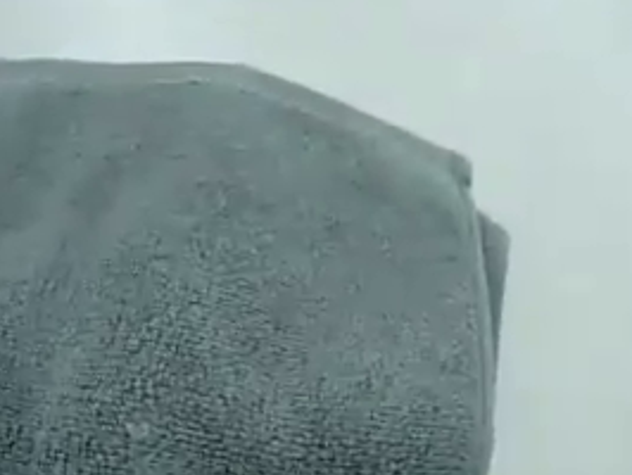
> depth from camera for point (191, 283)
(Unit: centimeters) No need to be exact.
12
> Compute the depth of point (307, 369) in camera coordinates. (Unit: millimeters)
116
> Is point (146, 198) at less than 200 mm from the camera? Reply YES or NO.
YES
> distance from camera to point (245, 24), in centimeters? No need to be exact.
22
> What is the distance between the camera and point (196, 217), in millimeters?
133
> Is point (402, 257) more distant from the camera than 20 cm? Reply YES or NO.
NO
